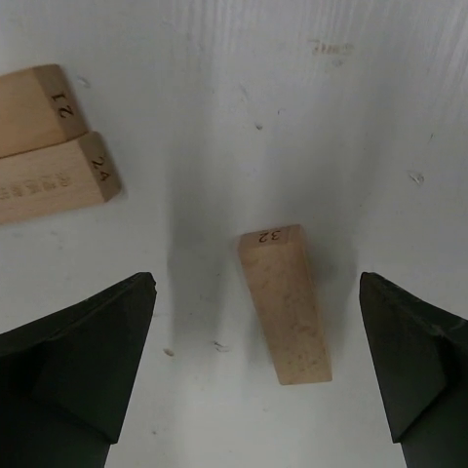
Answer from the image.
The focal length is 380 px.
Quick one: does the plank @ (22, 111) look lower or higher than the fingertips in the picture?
In the picture, the plank @ (22, 111) appears higher than the fingertips.
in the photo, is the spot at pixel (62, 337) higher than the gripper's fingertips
No.
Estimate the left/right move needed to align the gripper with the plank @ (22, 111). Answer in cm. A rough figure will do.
My estimate is 8 cm to the left.
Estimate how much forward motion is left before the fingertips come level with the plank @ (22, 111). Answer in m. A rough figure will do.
0.03 m in the pointing direction.
